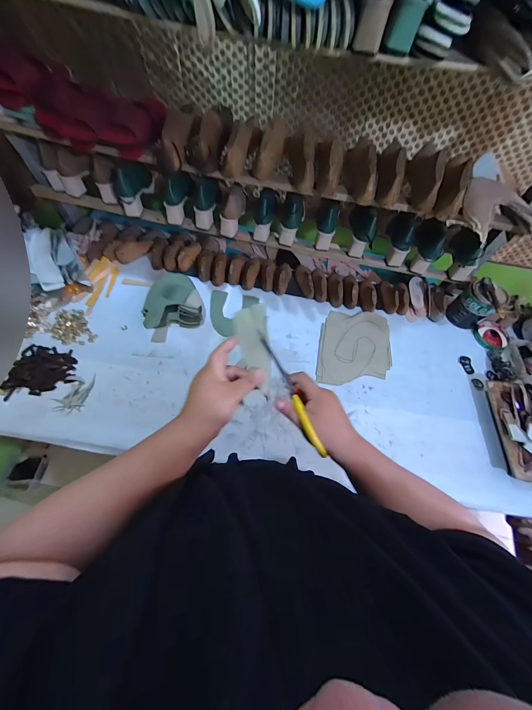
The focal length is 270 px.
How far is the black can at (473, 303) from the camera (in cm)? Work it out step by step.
Edge pixels: (450, 324), (499, 286)
Physical size ~ 19.5 cm
Size in the image = sqrt((499 - 450)**2 + (324 - 286)**2) = 62 px
Distance = focal length * physical size / size in the image = 270 * 19.5 / 62 = 84.9 cm
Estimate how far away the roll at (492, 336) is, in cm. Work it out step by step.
Edge pixels: (474, 337), (507, 337)
Physical size ~ 10.7 cm
Size in the image = 507 - 474 = 33 px
Distance = focal length * physical size / size in the image = 270 * 10.7 / 33 = 87.5 cm
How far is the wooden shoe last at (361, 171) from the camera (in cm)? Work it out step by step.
Edge pixels: (364, 137), (364, 206)
Physical size ~ 17.4 cm
Size in the image = 206 - 137 = 69 px
Distance = focal length * physical size / size in the image = 270 * 17.4 / 69 = 68.1 cm
